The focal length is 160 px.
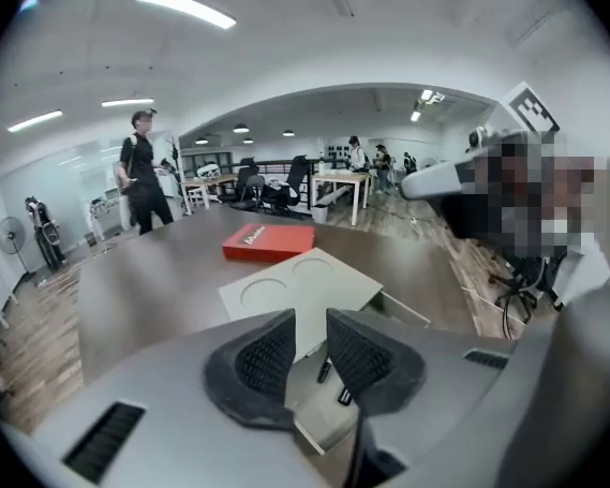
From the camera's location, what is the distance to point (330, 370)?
0.603ft

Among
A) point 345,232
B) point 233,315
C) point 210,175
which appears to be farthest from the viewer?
point 210,175

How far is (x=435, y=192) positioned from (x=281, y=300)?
245mm

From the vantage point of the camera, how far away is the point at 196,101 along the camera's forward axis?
2.514 m

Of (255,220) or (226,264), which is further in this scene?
(255,220)

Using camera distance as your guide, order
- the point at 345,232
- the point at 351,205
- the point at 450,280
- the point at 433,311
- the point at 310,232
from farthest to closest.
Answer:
1. the point at 351,205
2. the point at 345,232
3. the point at 310,232
4. the point at 450,280
5. the point at 433,311

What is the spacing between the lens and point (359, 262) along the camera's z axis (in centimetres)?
40.7

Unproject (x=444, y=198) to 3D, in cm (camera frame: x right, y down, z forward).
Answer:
(14.5, -4.5, 13.3)

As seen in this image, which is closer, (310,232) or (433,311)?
(433,311)

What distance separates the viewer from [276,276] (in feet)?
0.975

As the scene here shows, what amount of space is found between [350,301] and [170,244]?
631mm

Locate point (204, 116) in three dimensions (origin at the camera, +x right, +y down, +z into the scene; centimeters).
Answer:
(-228.4, -282.3, 265.4)

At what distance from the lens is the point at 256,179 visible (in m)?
2.209

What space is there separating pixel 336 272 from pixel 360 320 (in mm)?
215

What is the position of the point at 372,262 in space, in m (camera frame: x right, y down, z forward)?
(0.177, 0.049, 0.406)

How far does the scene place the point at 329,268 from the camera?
1.029ft

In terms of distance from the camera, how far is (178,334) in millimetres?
223

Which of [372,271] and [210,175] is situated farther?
[210,175]

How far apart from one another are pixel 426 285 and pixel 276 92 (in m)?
3.049

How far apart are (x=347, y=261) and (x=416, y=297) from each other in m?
0.185

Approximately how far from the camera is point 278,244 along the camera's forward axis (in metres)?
0.428

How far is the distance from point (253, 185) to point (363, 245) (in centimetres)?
217.3

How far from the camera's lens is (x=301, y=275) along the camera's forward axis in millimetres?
301
